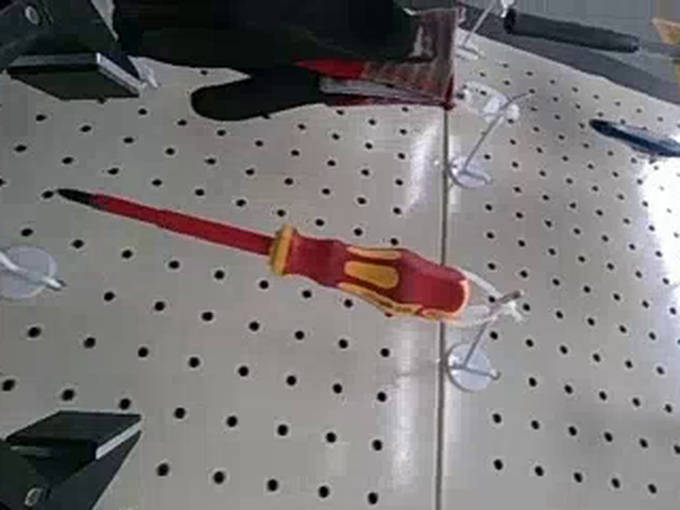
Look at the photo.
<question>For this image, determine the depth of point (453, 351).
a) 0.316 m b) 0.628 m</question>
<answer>a</answer>
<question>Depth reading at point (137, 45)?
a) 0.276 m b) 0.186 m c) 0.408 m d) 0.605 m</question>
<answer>a</answer>
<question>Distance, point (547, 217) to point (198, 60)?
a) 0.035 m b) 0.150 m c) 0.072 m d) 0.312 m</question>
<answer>d</answer>
